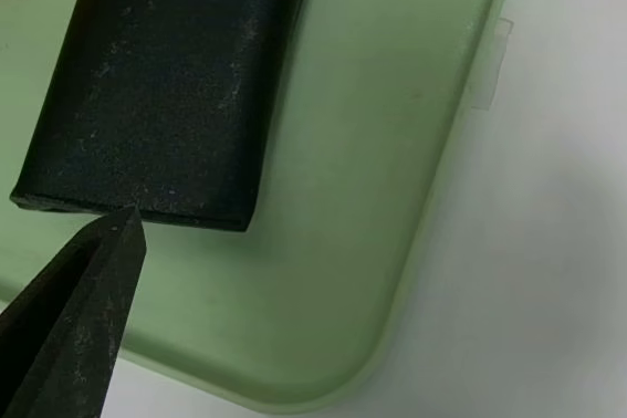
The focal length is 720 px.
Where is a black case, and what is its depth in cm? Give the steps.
Location: (163, 93)
Endpoints: (76, 6), (283, 57)
Apparent size = sqrt((283 - 76)^2 + (57 - 6)^2) = 213 px
True size ≈ 6.5 cm
Distance from the camera = focal length * true size / apparent size = 720 * 6.5 / 213 = 22.0 cm
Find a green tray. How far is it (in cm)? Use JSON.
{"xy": [265, 303], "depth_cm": 22.9}
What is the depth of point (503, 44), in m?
0.228
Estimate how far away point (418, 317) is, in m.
0.220
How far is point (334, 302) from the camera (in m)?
0.225
